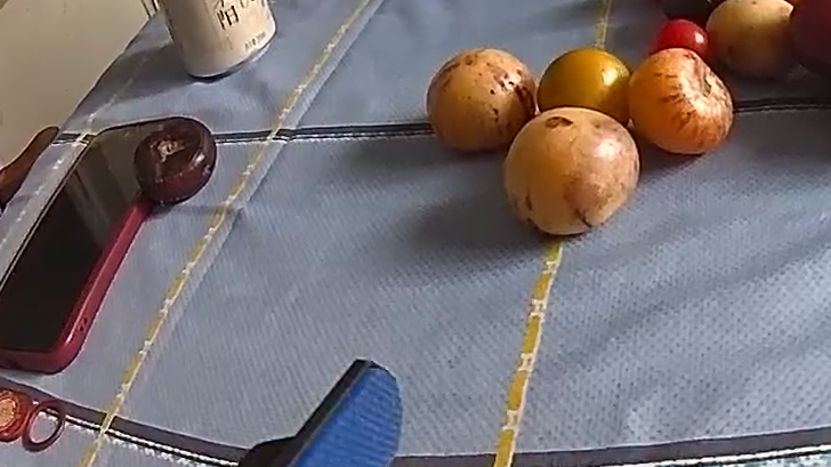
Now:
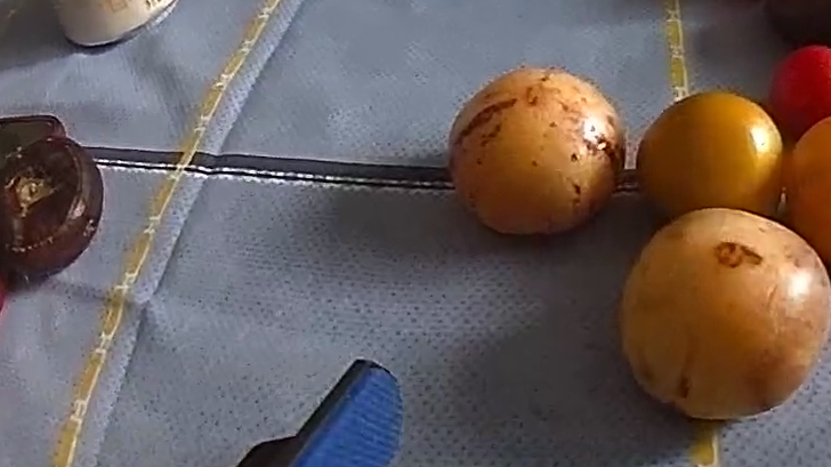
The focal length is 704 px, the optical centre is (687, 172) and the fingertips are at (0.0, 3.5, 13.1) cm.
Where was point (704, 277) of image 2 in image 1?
[536, 136]
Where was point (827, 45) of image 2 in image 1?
[686, 18]
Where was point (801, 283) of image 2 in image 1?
[606, 143]
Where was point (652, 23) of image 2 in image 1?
[587, 27]
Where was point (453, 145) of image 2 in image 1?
[427, 99]
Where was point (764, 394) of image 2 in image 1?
[574, 205]
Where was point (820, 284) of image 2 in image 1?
[624, 147]
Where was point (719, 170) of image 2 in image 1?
[574, 90]
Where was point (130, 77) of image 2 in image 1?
[235, 93]
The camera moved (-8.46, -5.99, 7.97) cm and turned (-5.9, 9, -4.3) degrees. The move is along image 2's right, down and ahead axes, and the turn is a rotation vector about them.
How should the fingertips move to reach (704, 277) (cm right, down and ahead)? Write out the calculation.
Match in image 1: (536, 136)
Lens distortion: small
With the camera's turn undone = (536, 136) rotated by (5.9, -9, 4.3) degrees = (419, 43)
Parallax in x = 419 - 704 = -285 px
Pixels from centre = 419 - 687 = -268 px
Depth = (focal length * move right - pixels from centre * move ahead) / parallax = (704 * (-8.46) - (-268) * 7.97) / (-285) = (-5955.84 - (-2135.96)) / (-285) = -3819.88 / (-285) = 13.4 cm
Right of the camera = (x - centre x) * depth / focal length = (704 - 687) * 13.4 / 704 = 0.3 cm
Down from the camera = (y - centre y) * depth / focal length = (277 - 172) * 13.4 / 704 = 2.0 cm
Offset = (right, down, depth) - fingertips = (0.3, 2.0, 13.4) - (0.0, 3.5, 13.1) = (0.3, -1.5, 0.3) cm
Between the fingers? maybe
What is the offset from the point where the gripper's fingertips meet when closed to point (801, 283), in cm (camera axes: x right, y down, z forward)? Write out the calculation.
Match in image 1: (606, 143)
Lens distortion: small
With the camera's turn undone = (606, 143) rotated by (5.9, -9, 4.3) degrees = (495, 57)
Parallax in x = 495 - 801 = -306 px
Pixels from centre = 495 - 687 = -192 px
Depth = (focal length * move right - pixels from centre * move ahead) / parallax = (704 * (-8.46) - (-192) * 7.97) / (-306) = (-5955.84 - (-1530.24)) / (-306) = -4425.6 / (-306) = 14.5 cm
Right of the camera = (x - centre x) * depth / focal length = (801 - 687) * 14.5 / 704 = 2.3 cm
Down from the camera = (y - centre y) * depth / focal length = (283 - 172) * 14.5 / 704 = 2.3 cm
Offset = (right, down, depth) - fingertips = (2.3, 2.3, 14.5) - (0.0, 3.5, 13.1) = (2.3, -1.2, 1.4) cm
Between the fingers? no
